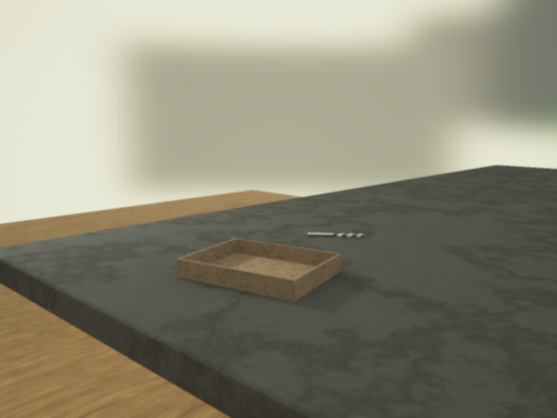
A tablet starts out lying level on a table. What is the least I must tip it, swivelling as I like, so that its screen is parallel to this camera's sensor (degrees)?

80 deg

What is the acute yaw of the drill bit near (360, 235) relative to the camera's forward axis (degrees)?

87 deg

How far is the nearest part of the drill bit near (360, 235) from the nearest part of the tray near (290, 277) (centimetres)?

12.1 cm

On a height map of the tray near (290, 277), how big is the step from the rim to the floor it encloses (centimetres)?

1.6 cm

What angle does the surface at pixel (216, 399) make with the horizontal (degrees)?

90 deg

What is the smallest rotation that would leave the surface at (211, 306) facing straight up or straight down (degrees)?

0 deg

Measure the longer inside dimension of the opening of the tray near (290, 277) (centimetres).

12.3 cm

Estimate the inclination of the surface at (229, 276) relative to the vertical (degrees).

0 deg

